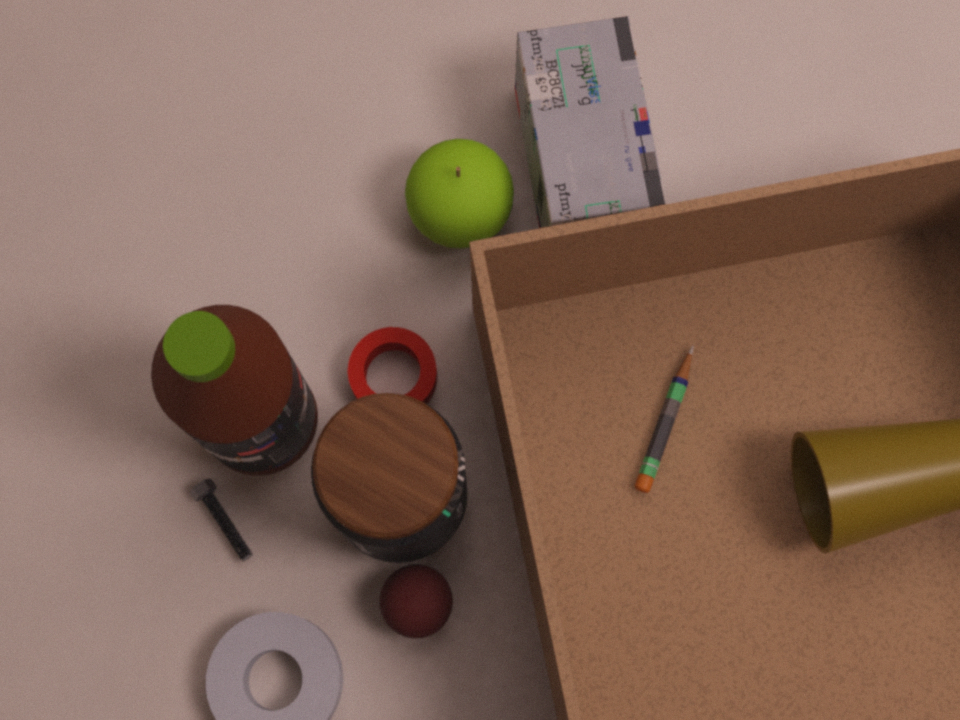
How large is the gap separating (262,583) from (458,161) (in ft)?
0.850

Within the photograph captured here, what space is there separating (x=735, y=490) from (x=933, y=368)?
13.6 centimetres

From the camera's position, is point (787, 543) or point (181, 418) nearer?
point (181, 418)

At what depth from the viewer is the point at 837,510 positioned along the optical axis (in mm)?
697

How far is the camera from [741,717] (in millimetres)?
734

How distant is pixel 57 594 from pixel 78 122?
0.283 metres

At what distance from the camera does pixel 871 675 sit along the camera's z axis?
29.09 inches

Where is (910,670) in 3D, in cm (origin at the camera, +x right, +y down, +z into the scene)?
(23.5, 17.0, 73.9)

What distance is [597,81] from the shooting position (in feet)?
2.439

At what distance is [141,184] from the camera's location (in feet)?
2.662

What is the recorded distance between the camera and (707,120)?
0.819m

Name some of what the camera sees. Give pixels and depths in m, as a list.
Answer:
- ball (416, 601): 0.713 m
- pencil (664, 426): 0.763 m

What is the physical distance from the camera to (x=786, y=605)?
2.454 feet

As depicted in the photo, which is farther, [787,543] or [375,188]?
[375,188]

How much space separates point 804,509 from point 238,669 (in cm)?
32.3

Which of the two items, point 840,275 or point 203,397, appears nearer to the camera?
point 203,397

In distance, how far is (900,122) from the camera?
818 millimetres

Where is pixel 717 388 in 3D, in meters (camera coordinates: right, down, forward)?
(0.136, 0.016, 0.777)
